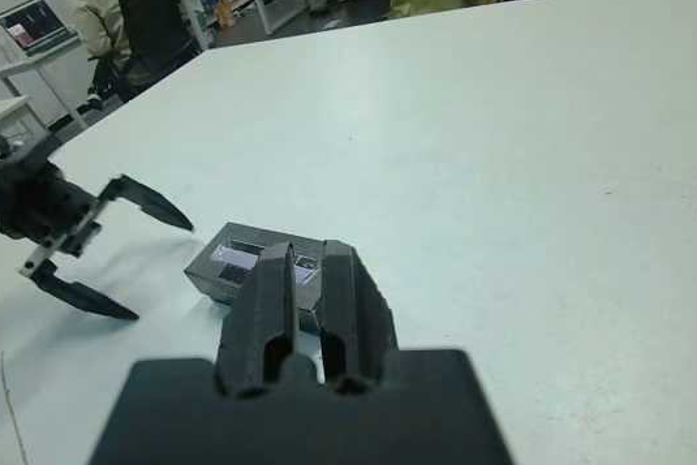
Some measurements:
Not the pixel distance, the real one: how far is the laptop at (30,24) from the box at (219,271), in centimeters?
~307.6 cm.

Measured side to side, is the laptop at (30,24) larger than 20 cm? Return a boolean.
True

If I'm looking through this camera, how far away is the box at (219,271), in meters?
~0.278 m.

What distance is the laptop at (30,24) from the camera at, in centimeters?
~236.4 cm.

